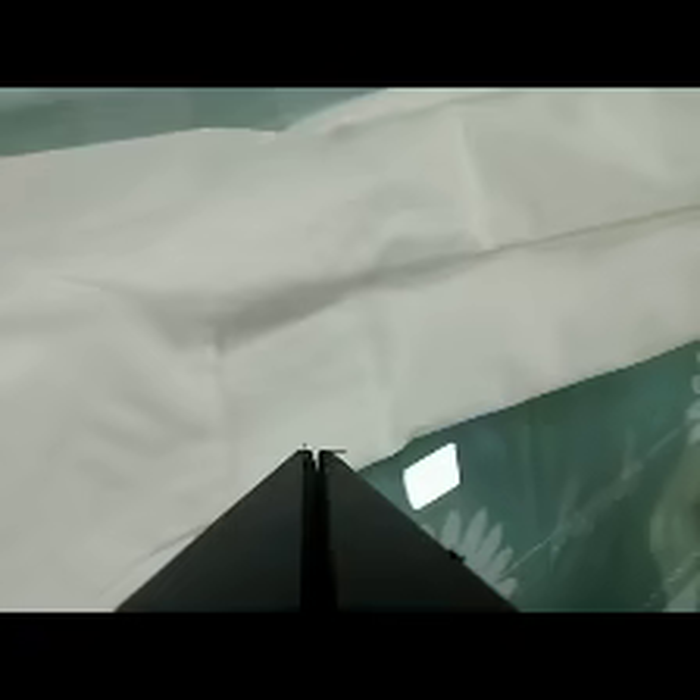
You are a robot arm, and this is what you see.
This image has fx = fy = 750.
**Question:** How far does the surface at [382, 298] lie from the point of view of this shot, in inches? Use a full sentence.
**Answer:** From where the picture was taken, the surface at [382, 298] is about 13.2 in away.

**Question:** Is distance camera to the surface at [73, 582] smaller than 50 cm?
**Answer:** Yes.

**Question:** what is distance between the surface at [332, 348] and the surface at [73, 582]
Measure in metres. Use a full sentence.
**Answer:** In the real scene, the surface at [332, 348] and the surface at [73, 582] are separated by 0.136 m, point to point.

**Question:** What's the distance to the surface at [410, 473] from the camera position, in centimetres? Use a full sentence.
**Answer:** From the viewpoint of this photo, the surface at [410, 473] is 35.7 cm away.

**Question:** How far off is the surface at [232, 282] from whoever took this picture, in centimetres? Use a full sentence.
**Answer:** Measured from the camera, the surface at [232, 282] is 28.6 cm away.

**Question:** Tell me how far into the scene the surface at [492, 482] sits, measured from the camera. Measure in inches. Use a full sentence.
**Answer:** Measured from the camera, the surface at [492, 482] is 15.3 in away.

